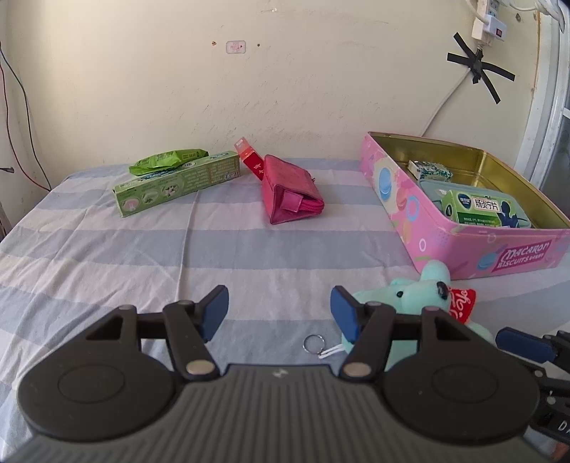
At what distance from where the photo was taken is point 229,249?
0.285m

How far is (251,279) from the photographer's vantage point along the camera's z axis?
25.0 centimetres

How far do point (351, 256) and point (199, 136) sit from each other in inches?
14.63

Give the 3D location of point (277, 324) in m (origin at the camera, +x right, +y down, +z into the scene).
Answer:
(-0.001, 0.078, 0.210)

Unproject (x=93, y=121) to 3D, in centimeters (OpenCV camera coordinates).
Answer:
(-39.3, -22.9, 42.9)

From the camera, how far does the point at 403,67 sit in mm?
396

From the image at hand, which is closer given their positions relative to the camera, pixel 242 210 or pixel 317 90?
pixel 242 210

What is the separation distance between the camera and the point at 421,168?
42.4 centimetres

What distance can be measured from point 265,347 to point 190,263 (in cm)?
12.2

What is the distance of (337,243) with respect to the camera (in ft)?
0.963

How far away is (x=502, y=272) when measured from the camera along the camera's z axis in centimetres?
23.4

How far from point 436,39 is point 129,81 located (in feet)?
1.977

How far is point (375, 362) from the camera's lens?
0.062 metres

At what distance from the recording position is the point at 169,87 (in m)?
0.411

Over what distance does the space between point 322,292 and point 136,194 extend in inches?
10.90

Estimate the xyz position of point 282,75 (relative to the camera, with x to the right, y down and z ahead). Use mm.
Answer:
(7, -273, 414)

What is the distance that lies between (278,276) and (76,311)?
8.42 inches

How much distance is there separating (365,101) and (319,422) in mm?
513

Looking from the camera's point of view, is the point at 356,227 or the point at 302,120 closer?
the point at 356,227

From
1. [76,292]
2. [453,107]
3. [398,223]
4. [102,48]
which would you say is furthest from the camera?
[453,107]

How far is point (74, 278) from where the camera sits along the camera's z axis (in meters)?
0.236

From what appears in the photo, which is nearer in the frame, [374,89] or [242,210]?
[242,210]

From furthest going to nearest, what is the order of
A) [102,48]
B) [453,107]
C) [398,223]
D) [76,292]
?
[453,107]
[102,48]
[398,223]
[76,292]
